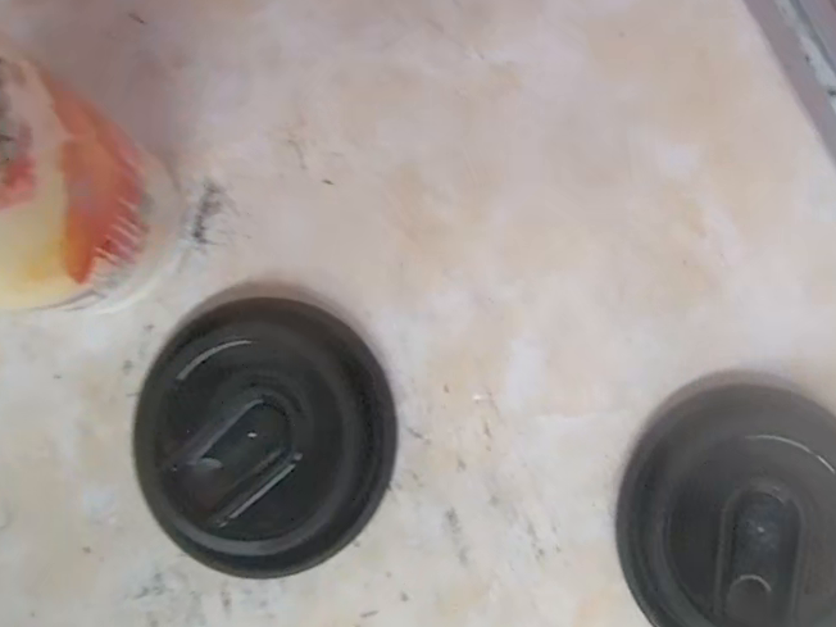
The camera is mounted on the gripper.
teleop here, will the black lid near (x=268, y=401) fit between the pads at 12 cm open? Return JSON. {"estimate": true}
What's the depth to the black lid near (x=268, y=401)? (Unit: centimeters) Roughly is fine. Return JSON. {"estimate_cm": 29}
